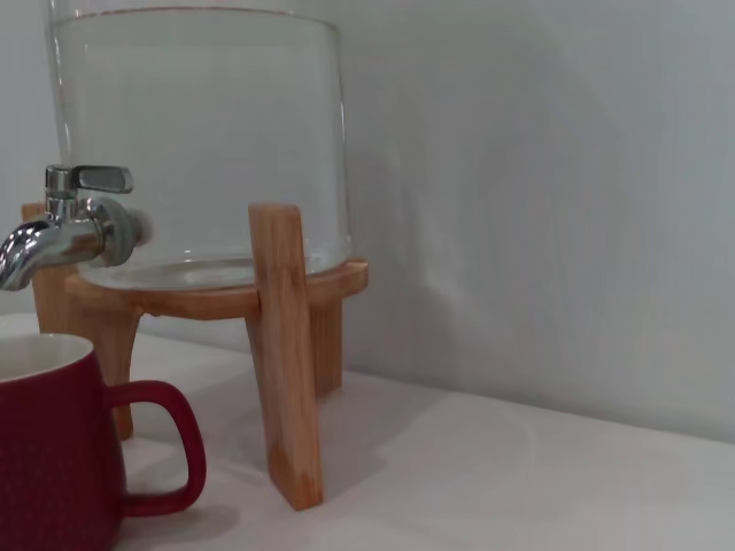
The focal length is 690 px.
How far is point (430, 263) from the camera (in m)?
0.493
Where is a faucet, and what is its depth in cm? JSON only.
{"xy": [63, 223], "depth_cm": 32.1}
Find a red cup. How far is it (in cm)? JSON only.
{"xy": [52, 443], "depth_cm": 27.0}
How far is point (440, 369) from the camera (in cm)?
50.8
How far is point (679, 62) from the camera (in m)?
0.378
